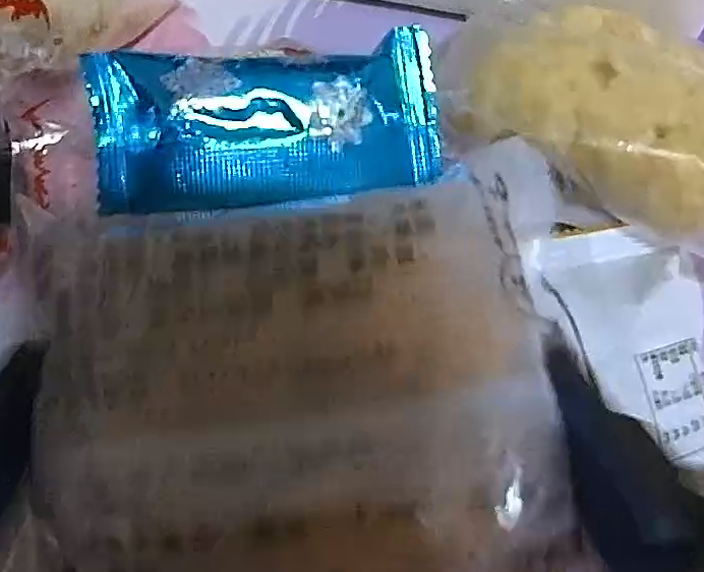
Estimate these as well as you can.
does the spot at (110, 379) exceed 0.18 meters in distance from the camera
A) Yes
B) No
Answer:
B
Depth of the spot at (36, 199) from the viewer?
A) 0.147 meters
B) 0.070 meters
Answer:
A
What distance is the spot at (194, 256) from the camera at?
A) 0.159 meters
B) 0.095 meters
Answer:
B
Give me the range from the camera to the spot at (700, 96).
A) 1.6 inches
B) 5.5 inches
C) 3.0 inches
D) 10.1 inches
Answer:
B
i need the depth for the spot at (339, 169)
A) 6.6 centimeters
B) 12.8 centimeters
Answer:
B
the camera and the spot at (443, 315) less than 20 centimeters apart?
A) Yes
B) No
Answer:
A
